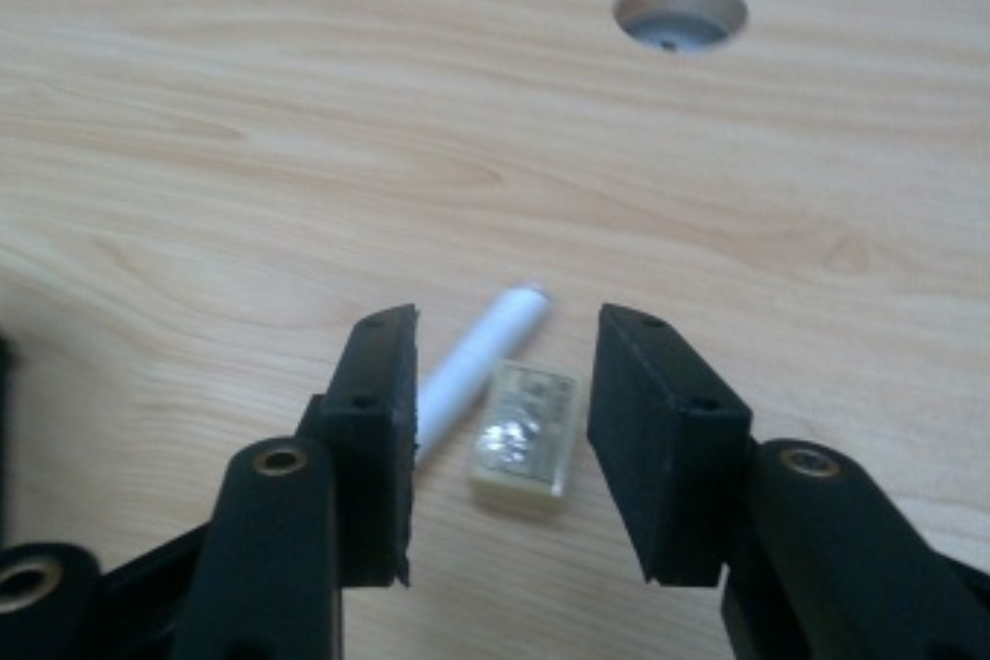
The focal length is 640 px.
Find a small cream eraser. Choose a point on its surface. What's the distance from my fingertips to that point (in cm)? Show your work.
Where the fingertips would meet: at (493, 369), depth: about 11.2 cm
Small cream eraser: at (532, 413), depth: about 15.2 cm
Forward = object depth - fingertip depth = 15.2 - 11.2 = 4.0 cm
Right of the fingertips: about 1.3 cm
Down from the fingertips: about 1.3 cm
Straight-line distance = sqrt(forward^2 + right^2 + down^2) = sqrt(4.0^2 + 1.3^2 + 1.3^2) = 4.4 cm
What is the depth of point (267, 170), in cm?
22.2
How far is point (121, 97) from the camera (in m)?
0.253
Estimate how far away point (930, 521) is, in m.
0.142
